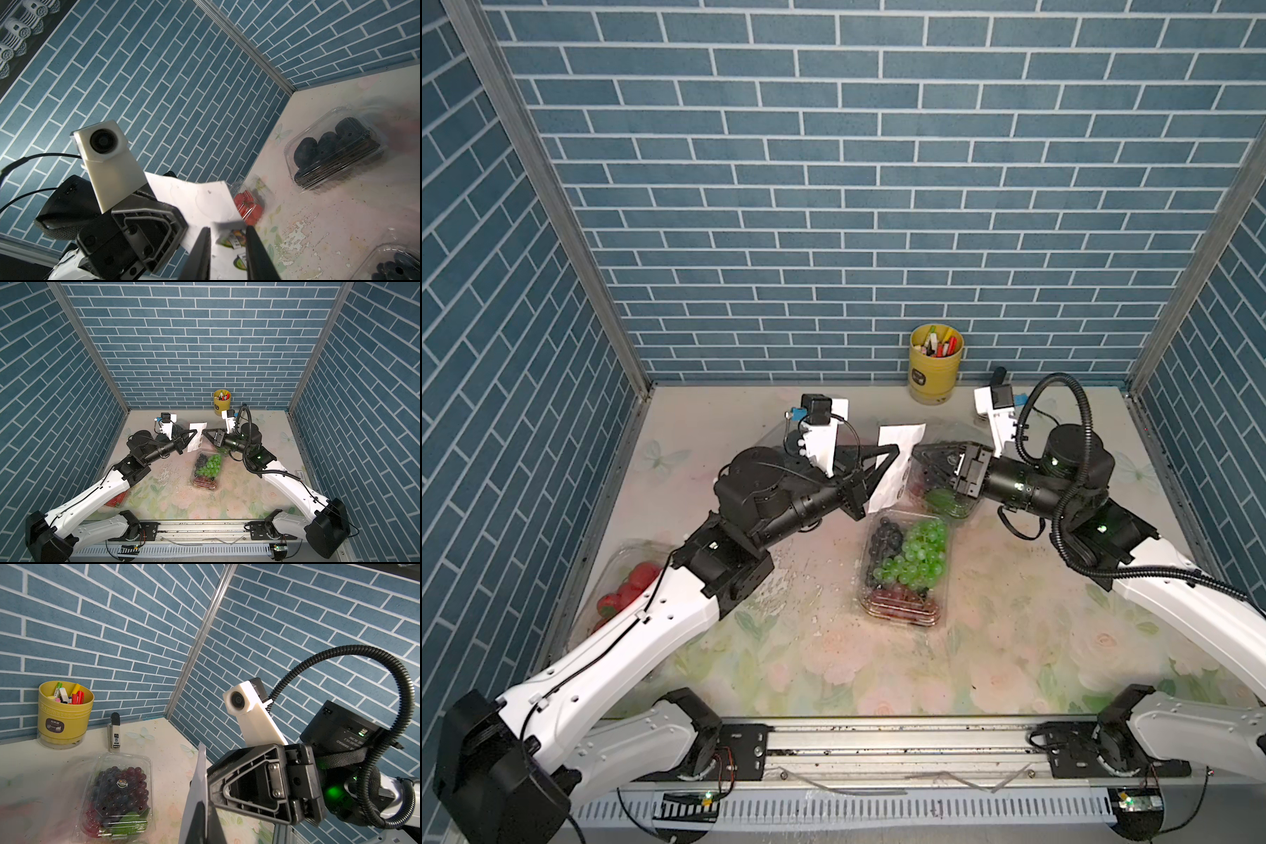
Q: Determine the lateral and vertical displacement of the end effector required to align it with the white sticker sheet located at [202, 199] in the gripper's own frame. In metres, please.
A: 0.012 left; 0.020 up
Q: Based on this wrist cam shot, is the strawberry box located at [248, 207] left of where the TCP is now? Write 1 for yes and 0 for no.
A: 0
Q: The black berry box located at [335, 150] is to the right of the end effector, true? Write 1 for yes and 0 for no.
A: 1
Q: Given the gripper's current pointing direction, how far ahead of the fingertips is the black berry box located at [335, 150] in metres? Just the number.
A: 0.257
